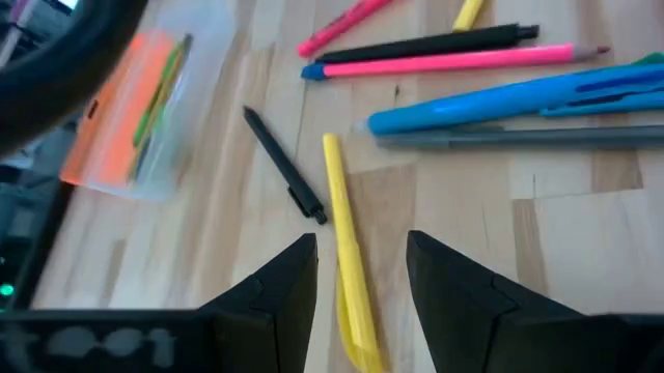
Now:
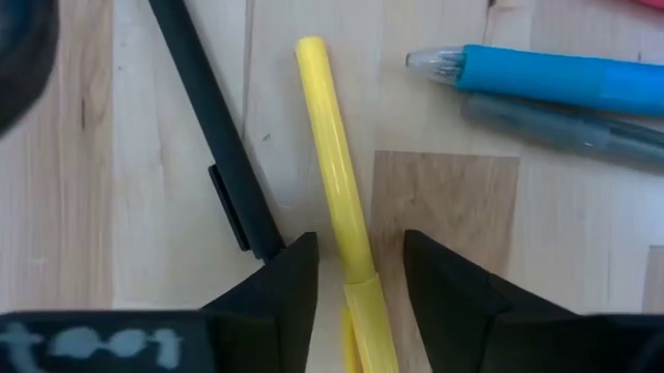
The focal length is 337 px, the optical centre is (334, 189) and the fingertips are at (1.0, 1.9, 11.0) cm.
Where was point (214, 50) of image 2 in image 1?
[286, 147]
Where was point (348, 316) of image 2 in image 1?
[340, 277]
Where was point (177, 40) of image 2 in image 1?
[271, 147]
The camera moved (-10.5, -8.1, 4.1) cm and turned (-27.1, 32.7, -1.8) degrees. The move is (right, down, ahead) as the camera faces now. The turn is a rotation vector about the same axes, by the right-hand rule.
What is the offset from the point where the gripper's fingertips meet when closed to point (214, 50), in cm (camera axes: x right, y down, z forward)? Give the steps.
Same point in image 1: (286, 147)
Lens distortion: small
Without the rotation = (286, 147) rotated by (27.1, -32.7, 1.8) degrees = (-5, -107)
Disparity in x = -5 − 214 = -219 px
Pixels from centre = -5 − 334 = -339 px
Depth = (focal length × move right − pixels from centre × move ahead) ÷ disparity = (337 × (-10.5) − (-339) × 4.1) ÷ (-219) = (-3538.5 − (-1389.9)) ÷ (-219) = -2148.6 ÷ (-219) = 9.8 cm
Right of the camera = (x − centre x) × depth ÷ focal length = (214 − 334) × 9.8 ÷ 337 = -3.5 cm
Down from the camera = (y − centre y) × depth ÷ focal length = (50 − 189) × 9.8 ÷ 337 = -4.0 cm
From the fingertips = (right, down, depth) − fingertips = (-3.5, -4.0, 9.8) − (1.0, 1.9, 11.0) = (-4.5, -5.9, -1.2) cm
Would closing now pinch that exact spot? no
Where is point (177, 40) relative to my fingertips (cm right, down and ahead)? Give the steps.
Same point in image 1: (271, 147)
Lens distortion: small
Without the rotation = (271, 147) rotated by (27.1, -32.7, 1.8) degrees = (-40, -117)
Disparity in x = -40 − 177 = -217 px
Pixels from centre = -40 − 334 = -374 px
Depth = (focal length × move right − pixels from centre × move ahead) ÷ disparity = (337 × (-10.5) − (-374) × 4.1) ÷ (-217) = (-3538.5 − (-1533.4)) ÷ (-217) = -2005.1 ÷ (-217) = 9.2 cm
Right of the camera = (x − centre x) × depth ÷ focal length = (177 − 334) × 9.2 ÷ 337 = -4.3 cm
Down from the camera = (y − centre y) × depth ÷ focal length = (40 − 189) × 9.2 ÷ 337 = -4.1 cm
From the fingertips = (right, down, depth) − fingertips = (-4.3, -4.1, 9.2) − (1.0, 1.9, 11.0) = (-5.3, -6.0, -1.8) cm
Would closing now pinch that exact spot? no
